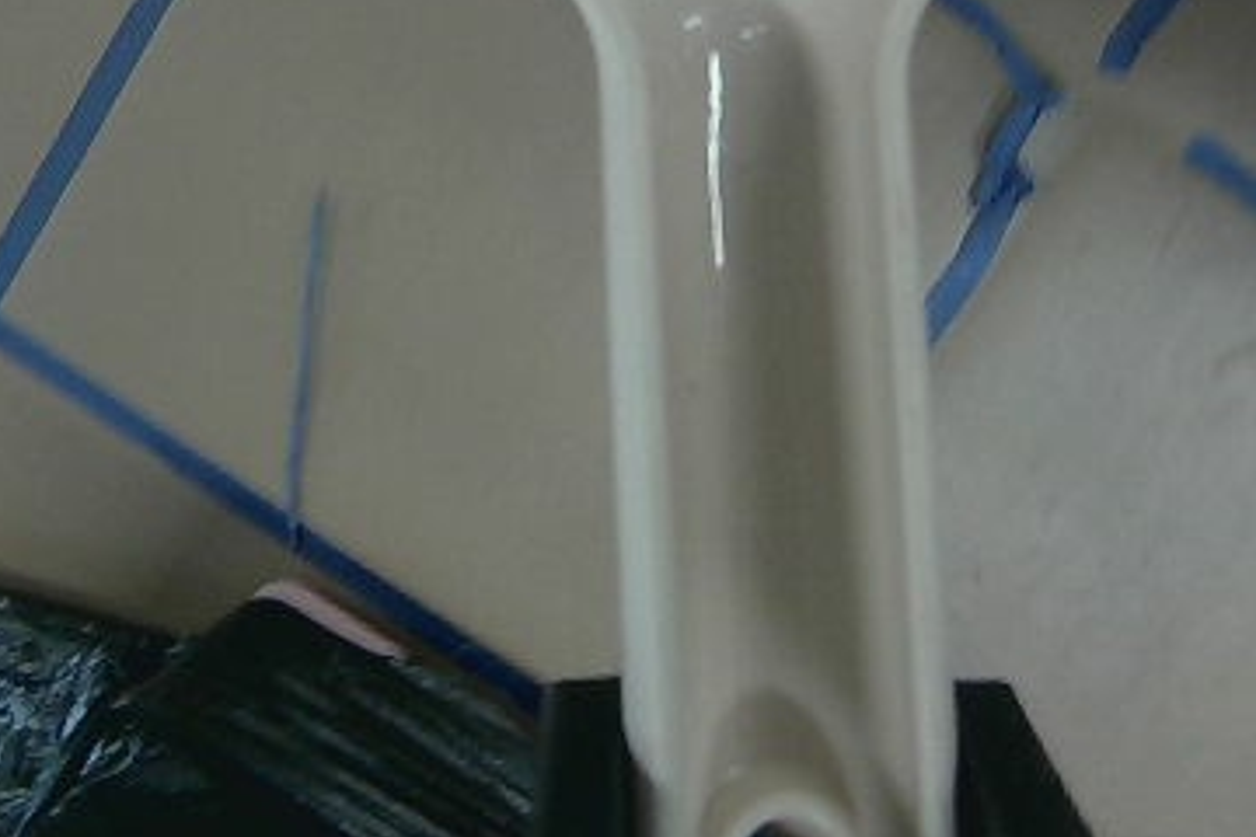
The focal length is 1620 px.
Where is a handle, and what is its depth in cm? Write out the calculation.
Pixel: (790, 692)
Edge pixels: (618, 505), (925, 491)
Apparent size = √((925 − 618)² + (505 − 491)²) = 307 px
Real size ≈ 2.9 cm
Depth = focal length × real size ÷ apparent size = 1620 × 2.9 ÷ 307 = 15.3 cm
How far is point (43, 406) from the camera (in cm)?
49.6
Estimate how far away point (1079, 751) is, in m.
0.477
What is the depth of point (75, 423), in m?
0.495
